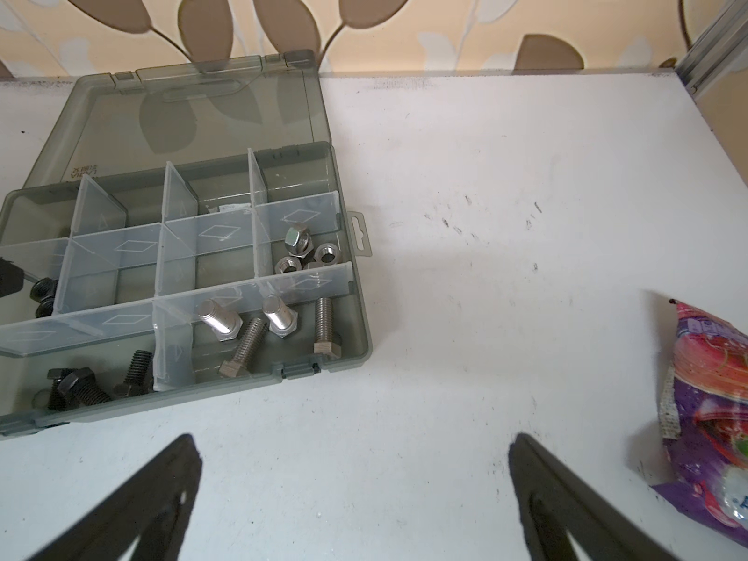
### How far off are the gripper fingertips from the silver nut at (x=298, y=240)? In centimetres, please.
Around 20.5 centimetres to the silver nut at (x=298, y=240).

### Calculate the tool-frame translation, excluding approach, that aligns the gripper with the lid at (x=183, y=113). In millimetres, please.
Move 215 millimetres left and 83 millimetres up.

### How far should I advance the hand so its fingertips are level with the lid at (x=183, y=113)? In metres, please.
Around 0.379 metres to go.

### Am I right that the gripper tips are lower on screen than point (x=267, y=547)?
No.

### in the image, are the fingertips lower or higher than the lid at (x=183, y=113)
The fingertips are lower in the image.

